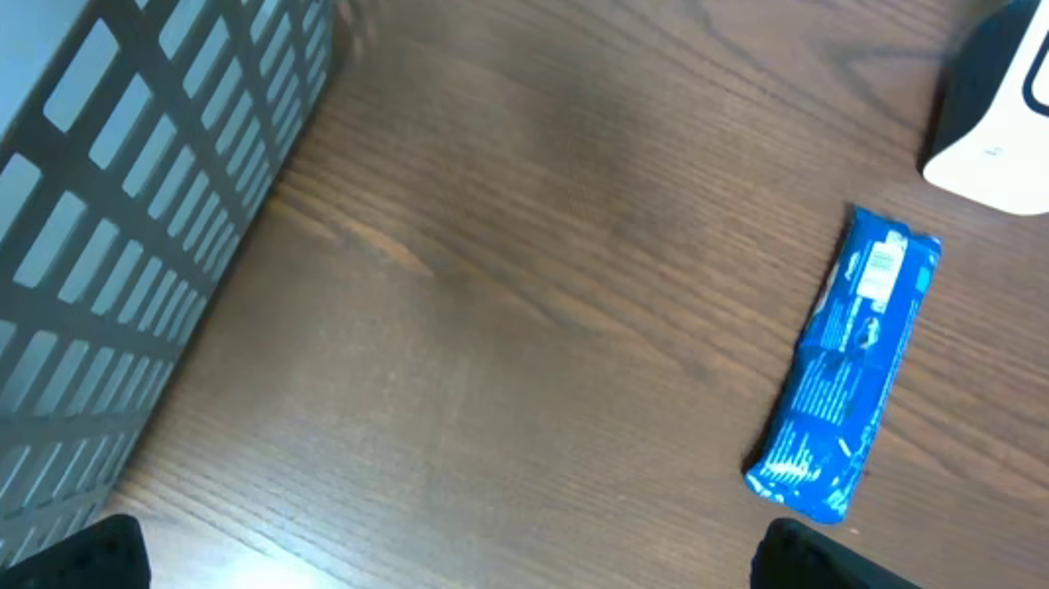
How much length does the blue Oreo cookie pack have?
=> It's about 18.3 centimetres long.
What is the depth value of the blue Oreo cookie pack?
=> I'd say 37.1 centimetres.
